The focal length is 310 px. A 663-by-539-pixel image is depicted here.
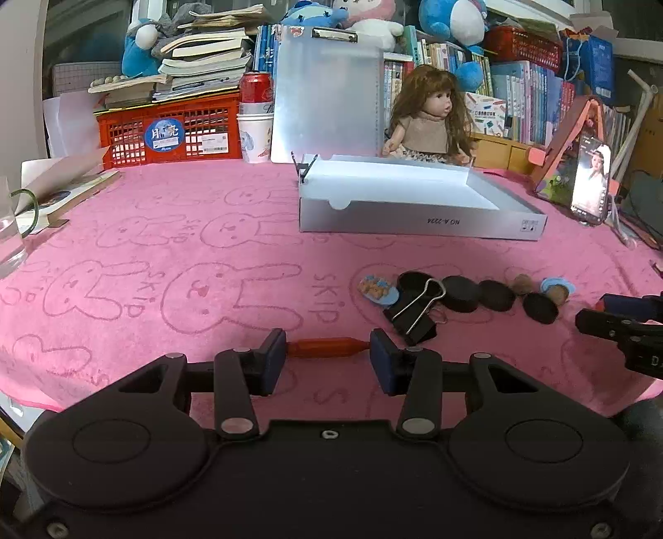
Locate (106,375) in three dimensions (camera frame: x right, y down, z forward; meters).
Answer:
(-0.132, 0.068, 0.139)

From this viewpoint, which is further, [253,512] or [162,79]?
[162,79]

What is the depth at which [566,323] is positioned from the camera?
0.197 meters

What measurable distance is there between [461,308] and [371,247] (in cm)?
10.8

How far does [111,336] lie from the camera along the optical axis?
165 mm

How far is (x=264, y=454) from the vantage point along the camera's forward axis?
0.052 meters

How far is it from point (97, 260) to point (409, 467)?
312 mm

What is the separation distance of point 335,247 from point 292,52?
49.5 cm

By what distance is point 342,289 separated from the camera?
0.229 m

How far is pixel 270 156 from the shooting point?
0.561m

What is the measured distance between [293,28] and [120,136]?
18.49 inches

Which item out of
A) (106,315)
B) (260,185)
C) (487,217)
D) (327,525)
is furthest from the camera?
(260,185)

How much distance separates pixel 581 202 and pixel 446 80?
349 mm

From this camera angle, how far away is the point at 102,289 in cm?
20.4

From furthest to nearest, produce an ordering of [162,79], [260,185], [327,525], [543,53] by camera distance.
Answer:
[543,53] > [162,79] > [260,185] > [327,525]

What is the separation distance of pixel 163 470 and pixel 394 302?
6.96 inches

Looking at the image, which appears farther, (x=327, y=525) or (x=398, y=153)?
(x=398, y=153)

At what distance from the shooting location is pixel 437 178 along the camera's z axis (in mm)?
510

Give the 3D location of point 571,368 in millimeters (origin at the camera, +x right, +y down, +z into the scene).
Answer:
(168, 75, 156)

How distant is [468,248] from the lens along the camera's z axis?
296 millimetres

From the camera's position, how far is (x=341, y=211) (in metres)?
0.298

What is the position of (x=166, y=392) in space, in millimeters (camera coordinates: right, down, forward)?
(-43, 35, 68)

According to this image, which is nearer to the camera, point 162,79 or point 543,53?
point 162,79
